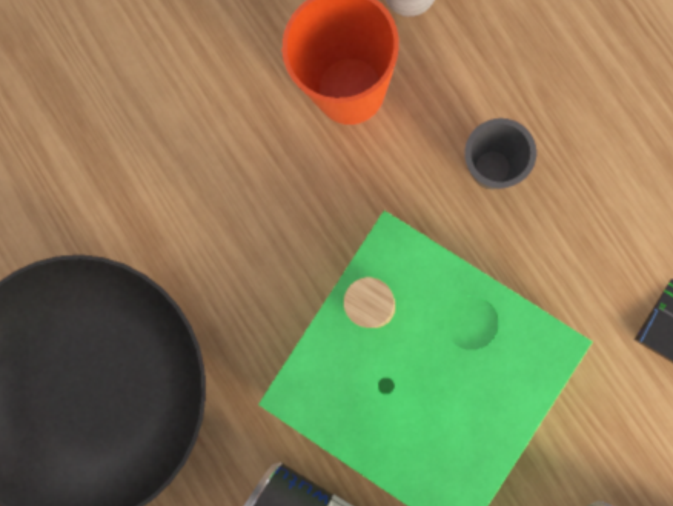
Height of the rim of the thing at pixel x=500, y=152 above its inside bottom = 4.1 cm
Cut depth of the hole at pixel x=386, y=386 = 1.0 cm
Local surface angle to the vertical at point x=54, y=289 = 45°
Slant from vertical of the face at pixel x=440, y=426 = 90°
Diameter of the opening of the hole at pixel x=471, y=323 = 3.6 cm
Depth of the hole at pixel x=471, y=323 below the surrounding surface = 0.3 cm
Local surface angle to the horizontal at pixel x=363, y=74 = 1°
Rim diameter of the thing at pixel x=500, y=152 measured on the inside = 4.0 cm
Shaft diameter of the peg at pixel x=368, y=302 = 2.9 cm
